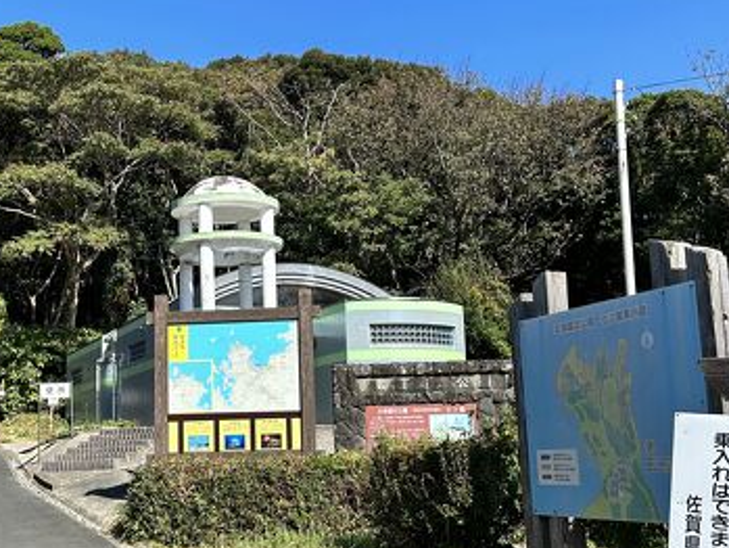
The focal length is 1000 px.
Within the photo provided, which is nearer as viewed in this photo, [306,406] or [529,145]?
[306,406]

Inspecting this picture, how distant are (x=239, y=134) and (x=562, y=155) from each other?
1283 centimetres

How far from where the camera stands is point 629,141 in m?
32.8

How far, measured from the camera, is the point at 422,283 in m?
34.6

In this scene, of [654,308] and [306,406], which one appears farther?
[306,406]

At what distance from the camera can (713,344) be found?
228 inches

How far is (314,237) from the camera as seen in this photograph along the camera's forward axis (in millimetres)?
34068

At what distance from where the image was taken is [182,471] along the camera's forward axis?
11.7m

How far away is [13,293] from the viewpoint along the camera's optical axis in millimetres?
39918

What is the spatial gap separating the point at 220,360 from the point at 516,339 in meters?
5.96

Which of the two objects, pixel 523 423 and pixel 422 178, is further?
pixel 422 178

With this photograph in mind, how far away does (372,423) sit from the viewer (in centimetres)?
1526

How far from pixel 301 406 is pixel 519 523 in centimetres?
478

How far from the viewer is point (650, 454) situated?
21.1 ft

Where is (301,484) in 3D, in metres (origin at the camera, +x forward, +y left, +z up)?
(11.68, 0.74, -2.47)

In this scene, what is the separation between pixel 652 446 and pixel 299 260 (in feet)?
93.9

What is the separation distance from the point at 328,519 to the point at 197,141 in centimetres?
2518

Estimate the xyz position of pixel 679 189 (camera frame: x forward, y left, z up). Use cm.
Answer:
(2941, -892, 239)

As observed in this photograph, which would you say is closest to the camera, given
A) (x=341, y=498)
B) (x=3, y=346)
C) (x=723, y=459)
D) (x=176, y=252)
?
(x=723, y=459)

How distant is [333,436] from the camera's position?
16.1m

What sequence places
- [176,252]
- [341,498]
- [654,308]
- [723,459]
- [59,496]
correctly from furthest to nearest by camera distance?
[176,252] → [59,496] → [341,498] → [654,308] → [723,459]

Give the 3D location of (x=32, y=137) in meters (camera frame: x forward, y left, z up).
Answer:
(33.98, 11.51, 4.75)

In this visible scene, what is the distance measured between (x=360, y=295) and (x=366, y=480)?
46.3ft
